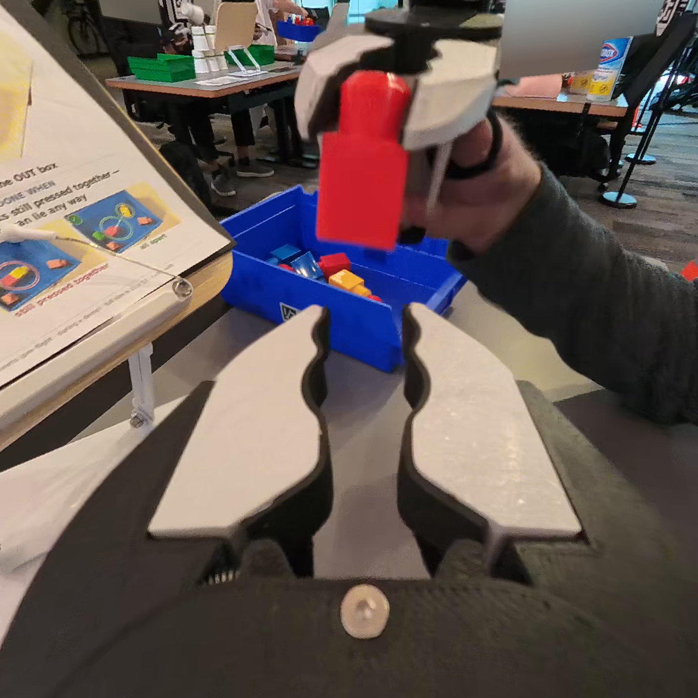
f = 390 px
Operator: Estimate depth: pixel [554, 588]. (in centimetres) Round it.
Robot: Close to 5 cm.
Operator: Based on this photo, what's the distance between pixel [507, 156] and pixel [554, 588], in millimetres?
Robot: Best guess: 239 mm.
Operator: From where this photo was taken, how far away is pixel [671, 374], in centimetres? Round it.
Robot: Its depth is about 35 cm.
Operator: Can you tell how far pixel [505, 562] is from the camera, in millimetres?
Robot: Maybe 61 mm.
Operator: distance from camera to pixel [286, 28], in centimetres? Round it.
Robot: Close to 285 cm.
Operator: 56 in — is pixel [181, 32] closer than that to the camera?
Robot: Nope
